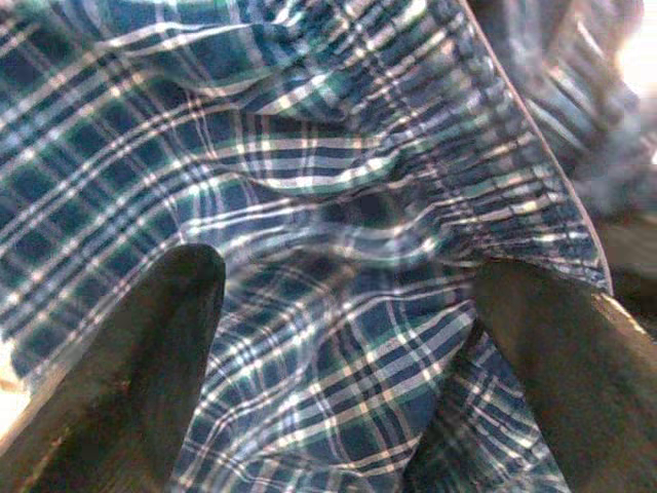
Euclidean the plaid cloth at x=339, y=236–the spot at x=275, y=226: 2.0 cm
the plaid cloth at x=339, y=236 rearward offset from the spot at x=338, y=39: 3.0 cm
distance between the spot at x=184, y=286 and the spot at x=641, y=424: 8.2 cm
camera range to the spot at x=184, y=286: 7.5 cm
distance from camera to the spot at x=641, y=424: 7.1 cm
